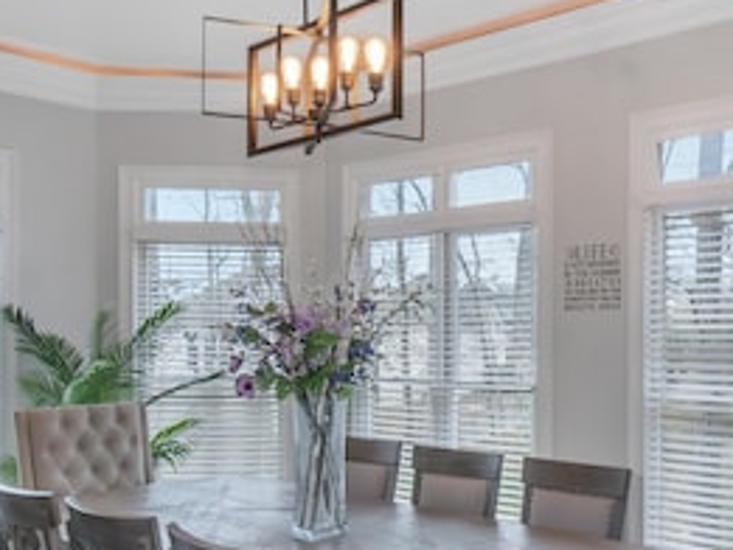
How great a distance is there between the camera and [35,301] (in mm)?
5610

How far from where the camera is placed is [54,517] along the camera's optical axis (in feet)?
8.91

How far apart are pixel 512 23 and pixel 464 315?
1609 mm

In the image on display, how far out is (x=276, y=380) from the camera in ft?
9.26

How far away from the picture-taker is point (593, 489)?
9.39 feet

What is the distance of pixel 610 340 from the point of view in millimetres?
3946

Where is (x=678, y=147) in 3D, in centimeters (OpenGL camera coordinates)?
(149, 62, -378)

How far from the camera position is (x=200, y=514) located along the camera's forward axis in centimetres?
324

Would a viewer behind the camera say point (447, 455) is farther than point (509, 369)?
No

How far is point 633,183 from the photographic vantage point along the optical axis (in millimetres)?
3895

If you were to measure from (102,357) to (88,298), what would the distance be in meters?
0.52

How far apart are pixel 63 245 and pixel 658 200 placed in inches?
148

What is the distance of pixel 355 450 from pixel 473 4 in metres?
2.32

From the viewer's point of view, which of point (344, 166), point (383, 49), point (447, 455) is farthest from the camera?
point (344, 166)

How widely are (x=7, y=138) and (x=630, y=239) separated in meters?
3.80

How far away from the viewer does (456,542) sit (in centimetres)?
269

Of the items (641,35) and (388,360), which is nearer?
(641,35)

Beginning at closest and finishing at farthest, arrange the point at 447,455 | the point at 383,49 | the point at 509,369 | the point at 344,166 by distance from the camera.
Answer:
the point at 383,49, the point at 447,455, the point at 509,369, the point at 344,166

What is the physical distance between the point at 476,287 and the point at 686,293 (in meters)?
1.32

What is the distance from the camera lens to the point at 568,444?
4.10 m

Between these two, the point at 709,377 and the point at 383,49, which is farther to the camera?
the point at 709,377

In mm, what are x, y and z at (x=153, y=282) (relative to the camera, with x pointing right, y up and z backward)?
(-1309, -69, -5796)

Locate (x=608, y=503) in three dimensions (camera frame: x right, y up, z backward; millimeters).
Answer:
(865, -825, -2811)
